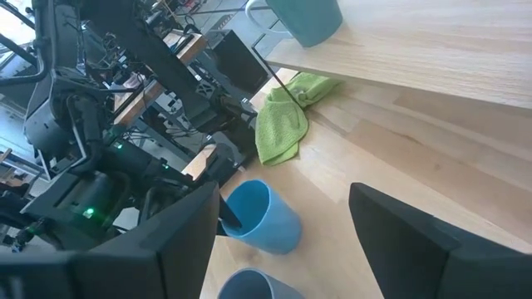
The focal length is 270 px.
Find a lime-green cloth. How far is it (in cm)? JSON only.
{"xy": [281, 119], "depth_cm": 54.4}
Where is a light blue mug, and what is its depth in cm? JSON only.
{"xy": [311, 17], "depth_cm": 39.1}
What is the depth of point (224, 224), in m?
0.381
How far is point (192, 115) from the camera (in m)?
0.522
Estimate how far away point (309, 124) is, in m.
0.548
